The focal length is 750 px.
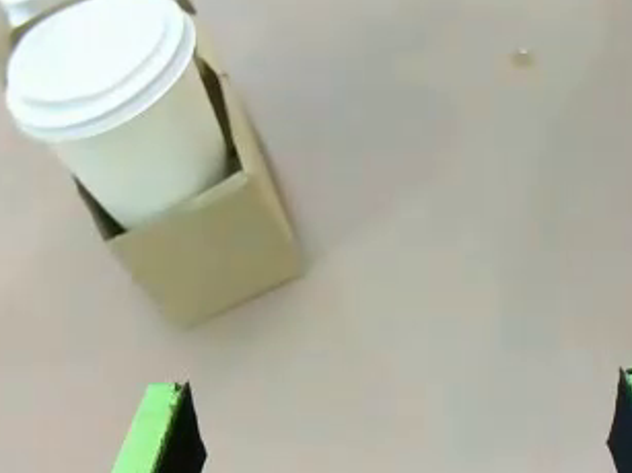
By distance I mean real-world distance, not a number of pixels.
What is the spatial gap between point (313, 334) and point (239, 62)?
0.240m

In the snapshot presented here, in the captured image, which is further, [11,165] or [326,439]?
[11,165]

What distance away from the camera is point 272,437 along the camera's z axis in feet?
1.229

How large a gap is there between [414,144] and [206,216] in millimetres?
152

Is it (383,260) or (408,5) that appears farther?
(408,5)

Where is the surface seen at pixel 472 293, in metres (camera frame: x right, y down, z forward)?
(0.082, 0.030, 0.388)

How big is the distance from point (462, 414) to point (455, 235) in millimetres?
106

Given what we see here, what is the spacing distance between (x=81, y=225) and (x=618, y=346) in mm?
350

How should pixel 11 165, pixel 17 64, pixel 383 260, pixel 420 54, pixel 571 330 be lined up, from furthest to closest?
pixel 11 165
pixel 420 54
pixel 383 260
pixel 571 330
pixel 17 64

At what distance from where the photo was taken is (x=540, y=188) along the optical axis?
16.21 inches

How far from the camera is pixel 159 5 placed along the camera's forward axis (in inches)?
12.76

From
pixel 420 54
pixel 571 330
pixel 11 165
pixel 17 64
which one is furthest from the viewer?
pixel 11 165

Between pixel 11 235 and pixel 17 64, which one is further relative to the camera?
pixel 11 235

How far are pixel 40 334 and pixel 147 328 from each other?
79mm

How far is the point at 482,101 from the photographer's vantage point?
1.510 feet

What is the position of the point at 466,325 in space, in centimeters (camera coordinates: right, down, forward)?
(7.7, 4.6, 38.0)

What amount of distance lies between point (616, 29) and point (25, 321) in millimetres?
437

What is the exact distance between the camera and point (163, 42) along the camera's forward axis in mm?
313

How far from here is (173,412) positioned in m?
0.126

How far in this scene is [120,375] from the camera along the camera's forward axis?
0.421 metres

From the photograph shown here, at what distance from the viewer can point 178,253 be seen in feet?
1.249

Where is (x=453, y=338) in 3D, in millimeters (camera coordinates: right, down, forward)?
(70, 53, 378)

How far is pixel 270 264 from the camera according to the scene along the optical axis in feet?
1.346
